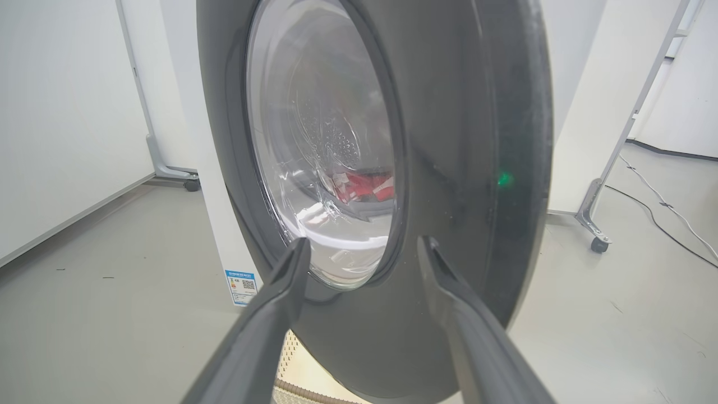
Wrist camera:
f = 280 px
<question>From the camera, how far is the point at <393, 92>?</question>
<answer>12.1 cm</answer>
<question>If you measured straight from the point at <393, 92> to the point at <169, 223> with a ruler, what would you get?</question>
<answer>100.6 cm</answer>
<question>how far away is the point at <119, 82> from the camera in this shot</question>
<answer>80.9 cm</answer>
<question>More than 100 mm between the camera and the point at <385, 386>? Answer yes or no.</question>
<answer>yes</answer>
